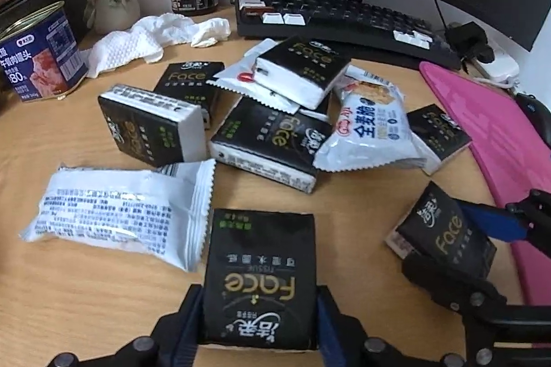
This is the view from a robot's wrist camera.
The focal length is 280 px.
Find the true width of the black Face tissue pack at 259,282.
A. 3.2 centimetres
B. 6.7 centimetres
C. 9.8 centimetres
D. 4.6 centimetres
D.
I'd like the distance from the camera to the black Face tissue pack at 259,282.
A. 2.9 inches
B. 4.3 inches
B.
